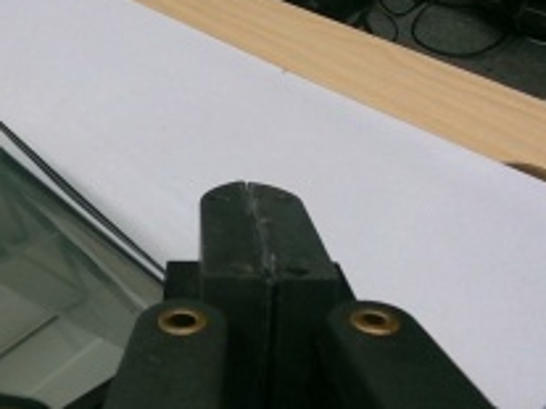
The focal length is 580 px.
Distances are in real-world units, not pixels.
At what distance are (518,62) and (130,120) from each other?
1427mm

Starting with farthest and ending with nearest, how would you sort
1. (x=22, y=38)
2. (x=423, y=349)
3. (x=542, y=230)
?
(x=22, y=38) → (x=542, y=230) → (x=423, y=349)

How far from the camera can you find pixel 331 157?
0.971ft

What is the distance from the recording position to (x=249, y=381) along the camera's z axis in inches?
3.12

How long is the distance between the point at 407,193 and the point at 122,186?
0.137m

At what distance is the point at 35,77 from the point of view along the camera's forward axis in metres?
0.350

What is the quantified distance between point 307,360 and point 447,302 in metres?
0.169

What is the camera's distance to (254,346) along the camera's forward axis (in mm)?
79

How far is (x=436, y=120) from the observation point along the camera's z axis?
1.171 feet

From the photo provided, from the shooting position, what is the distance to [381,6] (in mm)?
1737

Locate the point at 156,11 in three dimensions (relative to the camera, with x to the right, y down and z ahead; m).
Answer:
(-0.094, -0.155, 0.450)

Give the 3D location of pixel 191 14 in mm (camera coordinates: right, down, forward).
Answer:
(-65, -150, 445)

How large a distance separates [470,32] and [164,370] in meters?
1.720

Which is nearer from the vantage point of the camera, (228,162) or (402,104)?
(228,162)

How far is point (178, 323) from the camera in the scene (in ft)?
0.234

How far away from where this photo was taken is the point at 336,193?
27.8 cm

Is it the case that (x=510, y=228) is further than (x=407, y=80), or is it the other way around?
(x=407, y=80)

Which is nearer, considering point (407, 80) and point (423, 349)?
point (423, 349)

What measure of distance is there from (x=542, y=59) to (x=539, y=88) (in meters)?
0.126

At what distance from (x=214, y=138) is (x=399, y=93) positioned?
0.441ft

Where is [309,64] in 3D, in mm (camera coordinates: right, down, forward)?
(24, -95, 397)

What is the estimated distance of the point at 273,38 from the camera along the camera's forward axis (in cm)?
42.0

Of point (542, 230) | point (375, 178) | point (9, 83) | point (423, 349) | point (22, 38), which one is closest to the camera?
point (423, 349)
